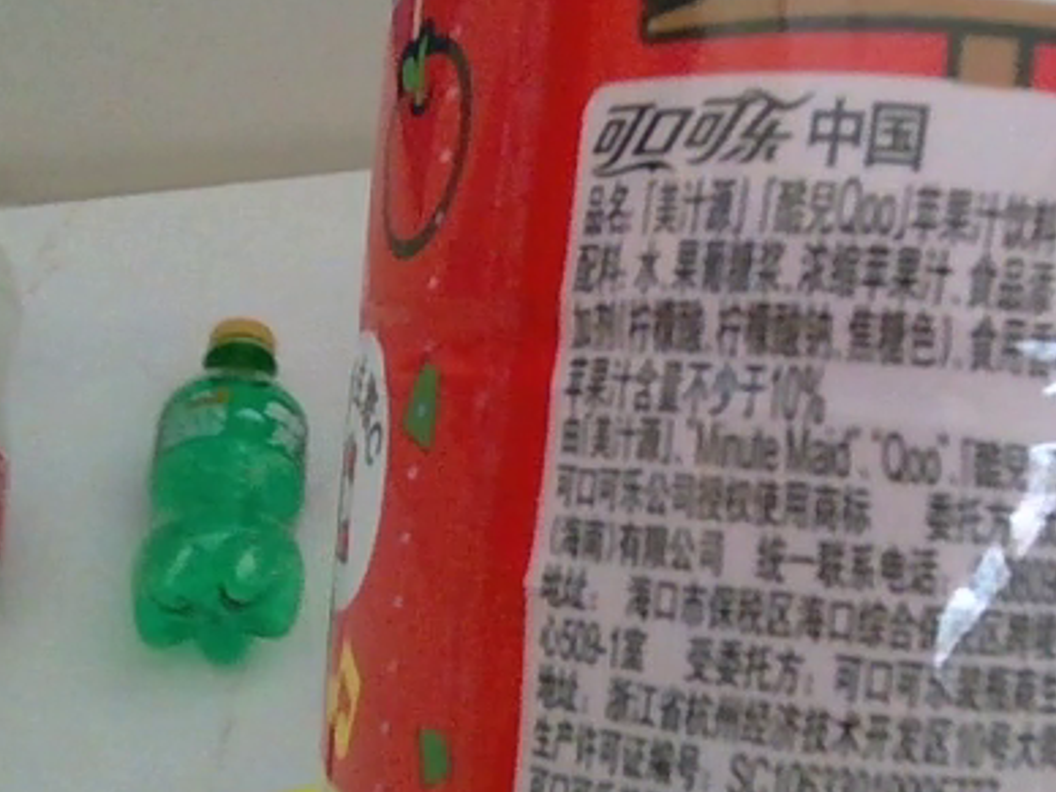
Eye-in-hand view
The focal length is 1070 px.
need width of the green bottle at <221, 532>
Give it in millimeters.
About 56 millimeters.

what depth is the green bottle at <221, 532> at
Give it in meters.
About 0.39 meters.

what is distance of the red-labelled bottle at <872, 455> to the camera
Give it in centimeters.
About 5 centimeters.

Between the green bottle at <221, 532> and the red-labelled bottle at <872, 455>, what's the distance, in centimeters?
About 39 centimeters.

